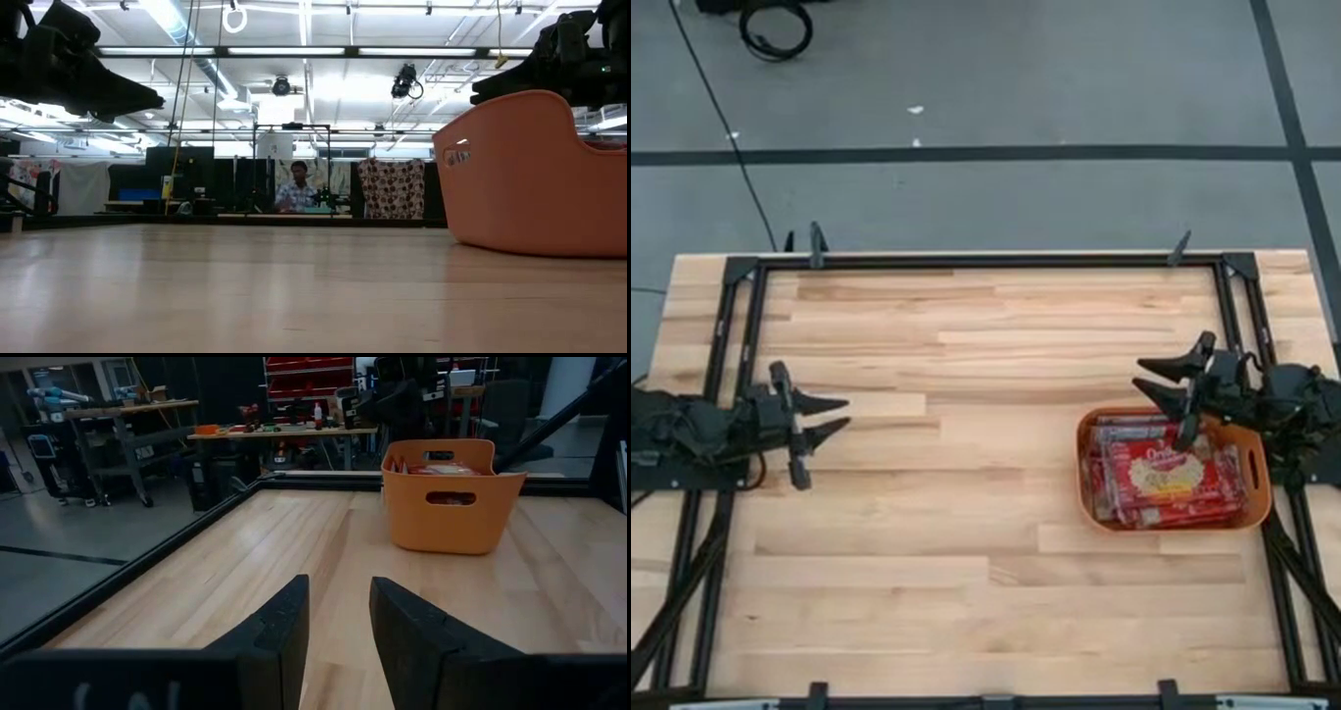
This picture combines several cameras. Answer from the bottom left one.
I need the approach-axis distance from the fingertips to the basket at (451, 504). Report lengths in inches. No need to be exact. 12
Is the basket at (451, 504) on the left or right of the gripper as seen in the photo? right
